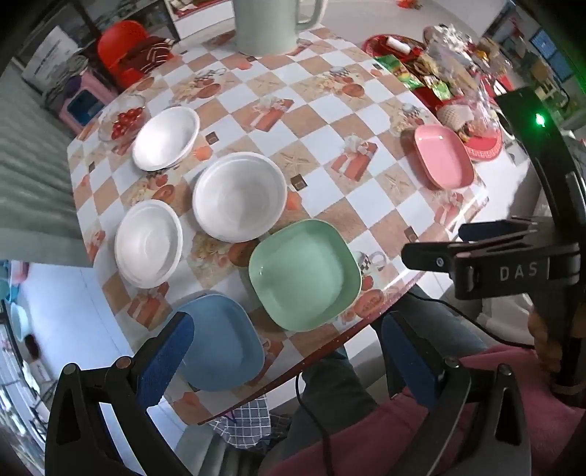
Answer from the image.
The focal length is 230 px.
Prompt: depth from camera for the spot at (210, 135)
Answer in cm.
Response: 35.8 cm

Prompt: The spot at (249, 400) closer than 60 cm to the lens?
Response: yes

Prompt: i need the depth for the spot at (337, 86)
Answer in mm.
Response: 379 mm

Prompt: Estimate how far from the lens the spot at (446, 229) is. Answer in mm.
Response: 350 mm

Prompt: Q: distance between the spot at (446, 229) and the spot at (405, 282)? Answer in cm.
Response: 14.0 cm

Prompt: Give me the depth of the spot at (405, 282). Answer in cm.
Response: 33.6 cm

